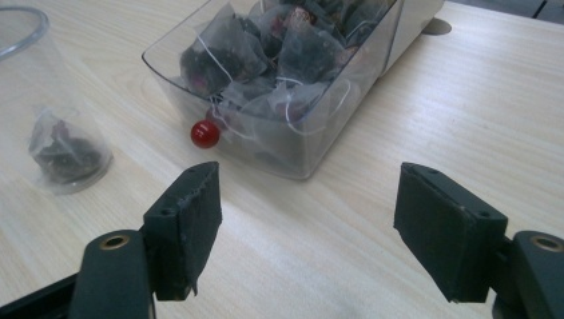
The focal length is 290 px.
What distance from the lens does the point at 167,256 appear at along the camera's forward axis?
6.7 cm

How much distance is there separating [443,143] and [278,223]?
13.5 centimetres

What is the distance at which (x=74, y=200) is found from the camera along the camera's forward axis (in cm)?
18.6

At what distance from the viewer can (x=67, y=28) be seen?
1.135 ft

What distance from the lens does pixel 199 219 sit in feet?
0.25

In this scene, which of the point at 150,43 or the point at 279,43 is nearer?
the point at 279,43

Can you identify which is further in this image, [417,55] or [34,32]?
[417,55]

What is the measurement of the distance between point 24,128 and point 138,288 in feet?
0.49

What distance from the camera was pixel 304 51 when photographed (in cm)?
20.4

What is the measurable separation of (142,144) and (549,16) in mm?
2365

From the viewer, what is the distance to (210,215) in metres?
0.09

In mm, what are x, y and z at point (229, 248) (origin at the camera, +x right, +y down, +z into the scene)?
(-30, 51, 164)

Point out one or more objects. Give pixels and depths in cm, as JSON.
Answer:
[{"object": "red knob", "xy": [205, 134], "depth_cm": 17.2}]

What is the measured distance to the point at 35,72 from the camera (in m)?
0.14

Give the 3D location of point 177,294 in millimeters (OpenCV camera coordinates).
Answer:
(-25, 32, 69)

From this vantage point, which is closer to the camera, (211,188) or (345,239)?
(211,188)

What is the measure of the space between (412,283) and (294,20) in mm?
181

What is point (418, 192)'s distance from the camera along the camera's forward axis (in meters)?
0.08
